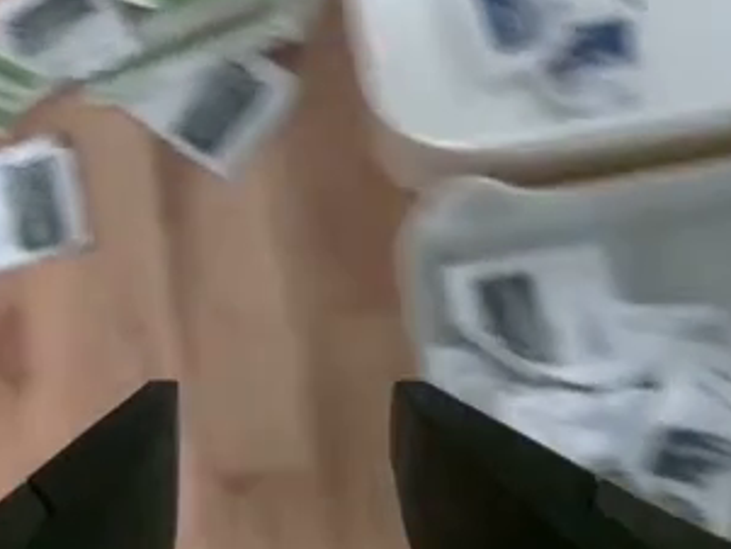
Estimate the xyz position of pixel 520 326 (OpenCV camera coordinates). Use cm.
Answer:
(5.1, 1.8, 28.3)

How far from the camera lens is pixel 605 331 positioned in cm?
28.6

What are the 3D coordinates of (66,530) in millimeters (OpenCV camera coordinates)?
(-24, 21, 61)

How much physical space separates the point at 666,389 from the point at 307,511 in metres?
0.126

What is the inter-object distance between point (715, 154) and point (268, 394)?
16.0 cm

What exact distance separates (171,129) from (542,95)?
0.452 ft

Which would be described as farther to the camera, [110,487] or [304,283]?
[304,283]

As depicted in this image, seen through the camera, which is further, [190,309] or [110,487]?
[190,309]

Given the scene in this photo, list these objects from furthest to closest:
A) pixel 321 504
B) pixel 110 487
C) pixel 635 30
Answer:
1. pixel 635 30
2. pixel 321 504
3. pixel 110 487

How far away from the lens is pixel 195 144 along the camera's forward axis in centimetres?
29.7

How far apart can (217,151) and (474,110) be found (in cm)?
9.7

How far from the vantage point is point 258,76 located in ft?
0.989

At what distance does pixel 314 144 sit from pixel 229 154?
0.033 metres

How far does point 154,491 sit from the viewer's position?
0.081 meters

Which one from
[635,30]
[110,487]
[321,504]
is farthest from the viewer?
[635,30]

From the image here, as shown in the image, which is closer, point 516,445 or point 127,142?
point 516,445

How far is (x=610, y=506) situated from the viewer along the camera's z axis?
7.3 cm

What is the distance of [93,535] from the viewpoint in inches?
2.40

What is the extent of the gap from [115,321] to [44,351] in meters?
0.029

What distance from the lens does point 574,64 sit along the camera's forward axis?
11.77 inches

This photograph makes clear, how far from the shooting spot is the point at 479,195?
0.745 ft

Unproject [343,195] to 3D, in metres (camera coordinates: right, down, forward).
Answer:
(-0.009, -0.030, 0.299)

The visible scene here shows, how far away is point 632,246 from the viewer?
0.296 meters
